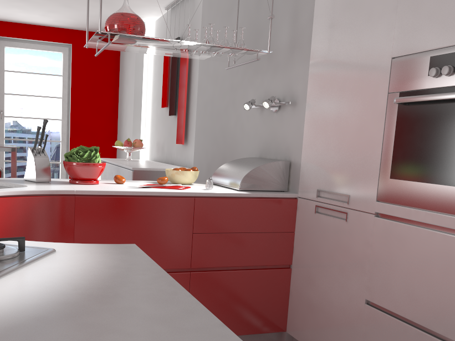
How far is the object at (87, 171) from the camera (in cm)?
264.4
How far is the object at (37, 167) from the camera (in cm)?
262.6
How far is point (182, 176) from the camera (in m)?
2.88
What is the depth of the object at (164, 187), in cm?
265.9
